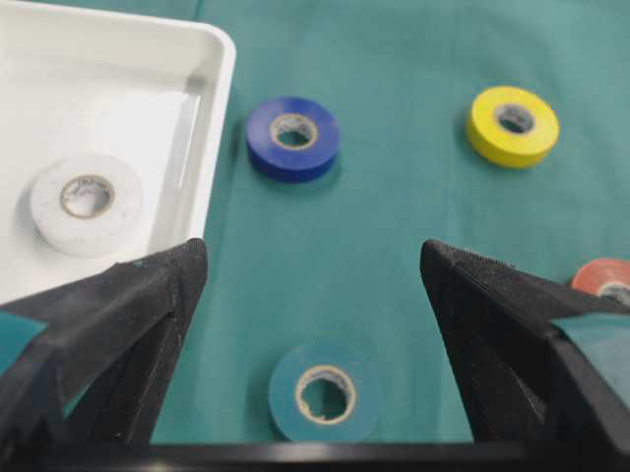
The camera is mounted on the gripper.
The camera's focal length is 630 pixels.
Which one is closer up, the spot at pixel column 475, row 428 or the spot at pixel column 410, row 105? The spot at pixel column 475, row 428.
How much more distant than the spot at pixel column 305, row 317 is the spot at pixel column 297, row 25? Report lengths in cm. Write numbers in words. Fifteen centimetres.
Depth-wise, which is further back, the spot at pixel column 106, row 65 or the spot at pixel column 202, row 308? The spot at pixel column 106, row 65.
If you measured straight from the spot at pixel column 305, row 317 to the spot at pixel column 202, row 308 with a ruler, what would you get? Report lengths in cm. Write numbers in words. Seven centimetres.
